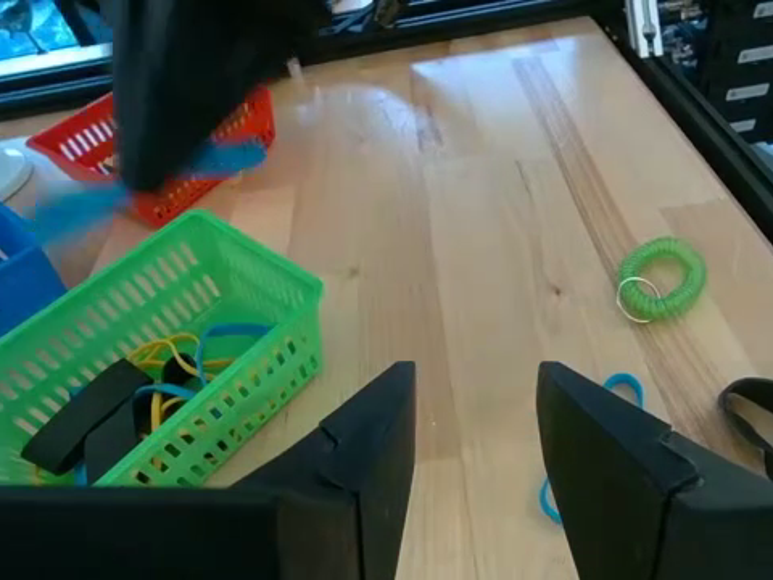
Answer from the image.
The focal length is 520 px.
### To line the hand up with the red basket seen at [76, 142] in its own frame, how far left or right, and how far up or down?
Left: 28.4 cm, then up: 3.0 cm

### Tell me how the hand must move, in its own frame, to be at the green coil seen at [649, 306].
Right: 10.3 cm, then down: 4.1 cm, then forward: 15.1 cm

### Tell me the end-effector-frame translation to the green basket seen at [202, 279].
Left: 14.1 cm, then down: 3.9 cm, then forward: 18.9 cm

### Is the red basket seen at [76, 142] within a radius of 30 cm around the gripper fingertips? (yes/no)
No

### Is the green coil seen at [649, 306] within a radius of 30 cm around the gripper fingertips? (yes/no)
Yes

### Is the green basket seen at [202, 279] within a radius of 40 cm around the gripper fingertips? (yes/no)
Yes

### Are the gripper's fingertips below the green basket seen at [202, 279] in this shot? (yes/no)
Yes

